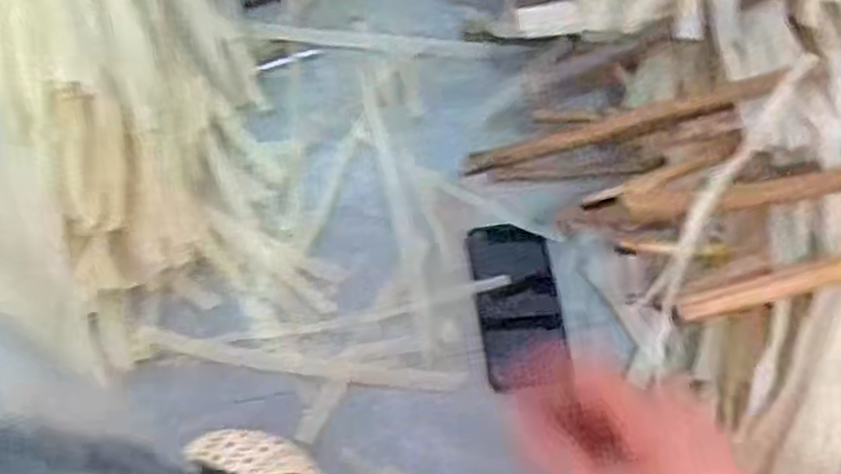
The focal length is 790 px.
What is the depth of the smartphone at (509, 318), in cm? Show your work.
Edge pixels: (500, 224), (526, 380)
Actual size parallel to the image plane ≈ 14.8 cm
Size in pixels = sqrt((526 - 500)^2 + (380 - 224)^2) = 158 px
Depth = focal length * actual size / size in pixels = 790 * 14.8 / 158 = 74.0 cm
